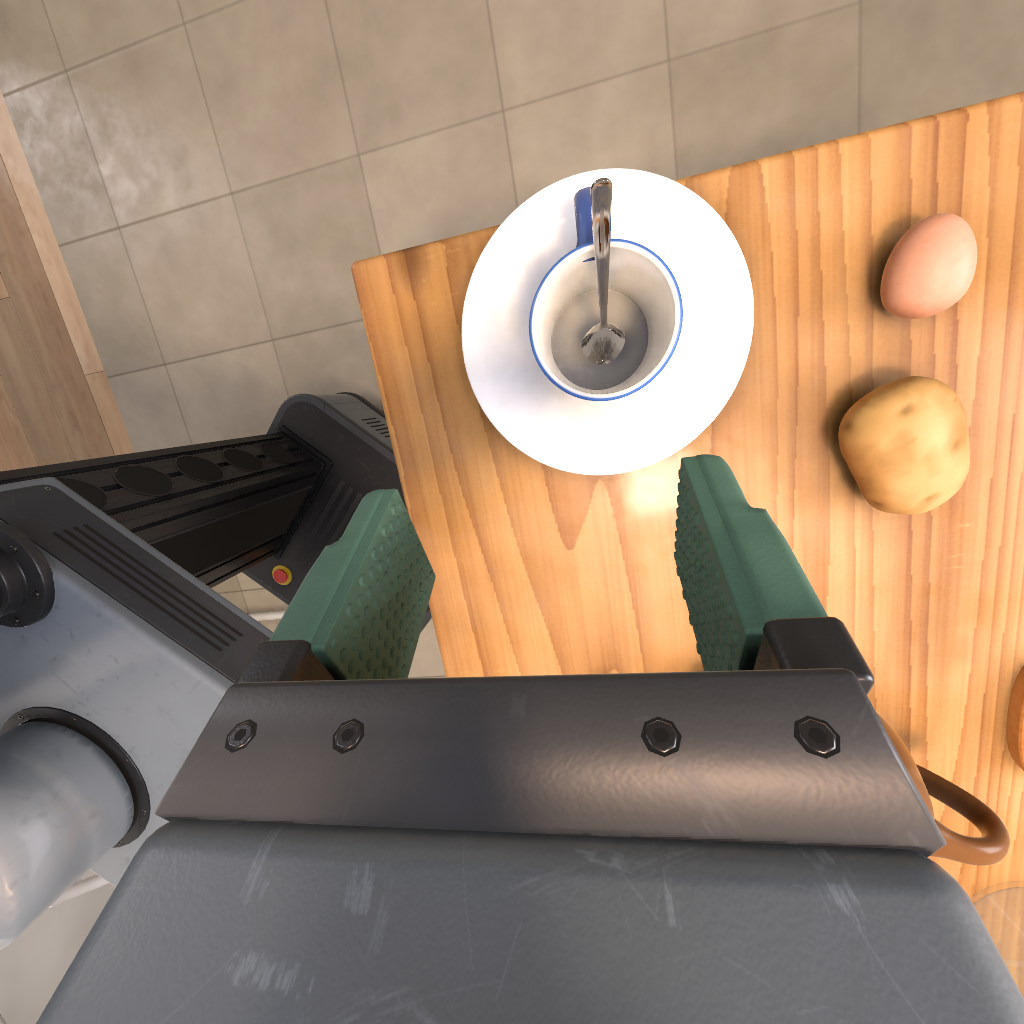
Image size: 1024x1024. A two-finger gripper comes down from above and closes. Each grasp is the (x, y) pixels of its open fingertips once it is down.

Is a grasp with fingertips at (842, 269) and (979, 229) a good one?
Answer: Yes

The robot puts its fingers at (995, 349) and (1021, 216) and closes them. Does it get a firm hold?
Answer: No

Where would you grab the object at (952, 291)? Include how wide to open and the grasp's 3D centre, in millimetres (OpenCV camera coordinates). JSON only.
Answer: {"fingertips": [[906, 202], [923, 339]], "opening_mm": 83, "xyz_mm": [254, -151, 283]}

